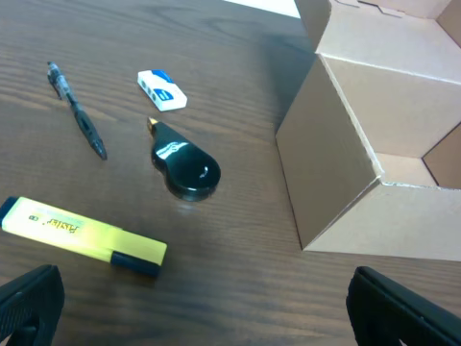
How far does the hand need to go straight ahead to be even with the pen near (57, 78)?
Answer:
Approx. 24.6 centimetres.
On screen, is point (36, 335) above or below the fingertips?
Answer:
Point (36, 335) appears below the fingertips in the shot.
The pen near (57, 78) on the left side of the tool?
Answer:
yes
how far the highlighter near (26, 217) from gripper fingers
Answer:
Looks like 16.2 centimetres.
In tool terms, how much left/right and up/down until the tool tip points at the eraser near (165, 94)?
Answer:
I'd say 3.8 centimetres left and 0.5 centimetres up.
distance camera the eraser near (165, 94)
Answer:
Close to 31.5 centimetres.
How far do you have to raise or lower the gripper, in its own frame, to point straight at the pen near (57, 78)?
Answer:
The pen near (57, 78) is 2.2 centimetres up.
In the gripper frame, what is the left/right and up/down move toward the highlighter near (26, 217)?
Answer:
Go 11.7 centimetres left and 4.5 centimetres down.
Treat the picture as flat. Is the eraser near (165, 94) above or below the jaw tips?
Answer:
The eraser near (165, 94) appears above the jaw tips in the picture.
